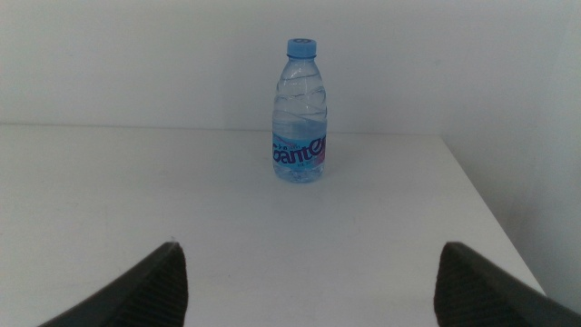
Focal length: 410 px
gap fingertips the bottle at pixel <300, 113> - 36.8 cm
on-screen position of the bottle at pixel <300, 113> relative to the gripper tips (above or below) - above
